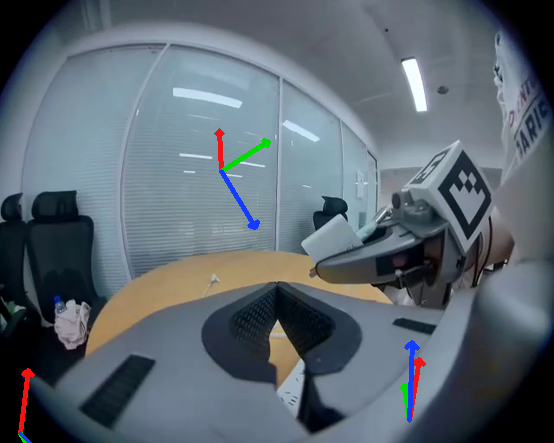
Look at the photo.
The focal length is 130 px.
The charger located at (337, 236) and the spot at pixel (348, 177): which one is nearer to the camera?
The charger located at (337, 236).
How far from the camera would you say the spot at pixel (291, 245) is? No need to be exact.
About 1.2 meters.
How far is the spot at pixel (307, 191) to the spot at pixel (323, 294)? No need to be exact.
About 1.2 meters.
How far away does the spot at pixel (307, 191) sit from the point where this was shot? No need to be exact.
About 1.2 meters.
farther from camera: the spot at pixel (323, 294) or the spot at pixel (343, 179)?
The spot at pixel (343, 179).
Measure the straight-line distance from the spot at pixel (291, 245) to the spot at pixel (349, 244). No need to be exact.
About 1.1 meters.
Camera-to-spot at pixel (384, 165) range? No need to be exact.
About 2.6 meters.
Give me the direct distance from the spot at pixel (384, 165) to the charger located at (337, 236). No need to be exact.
About 3.9 meters.
